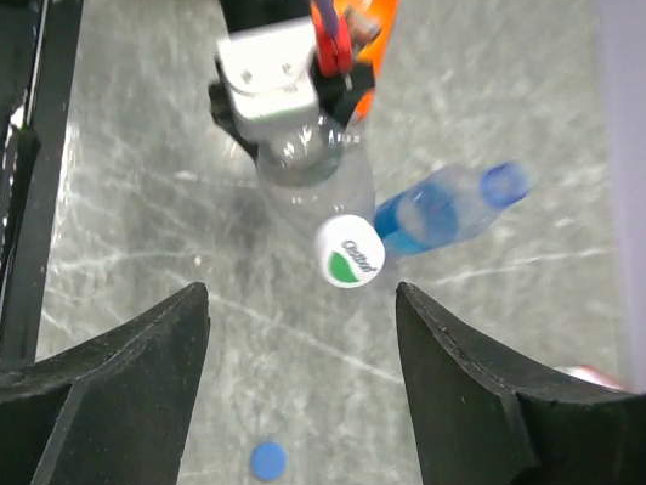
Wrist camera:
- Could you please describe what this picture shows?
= Two dark gripper fingers point towards a clear bottle with a white-and-green cap, with a blue-labelled bottle beside it and a small blue disc lying on a grey, marble-patterned surface.
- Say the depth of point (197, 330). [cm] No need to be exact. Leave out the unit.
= 14
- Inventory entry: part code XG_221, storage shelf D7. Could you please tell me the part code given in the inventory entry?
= The part code is XG_221.
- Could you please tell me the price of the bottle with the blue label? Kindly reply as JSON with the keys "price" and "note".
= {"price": null, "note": "The price cannot be determined from the photo."}
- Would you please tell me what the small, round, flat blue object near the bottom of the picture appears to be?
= It appears to be a loose bottle cap.
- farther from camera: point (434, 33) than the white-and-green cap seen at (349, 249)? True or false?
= true
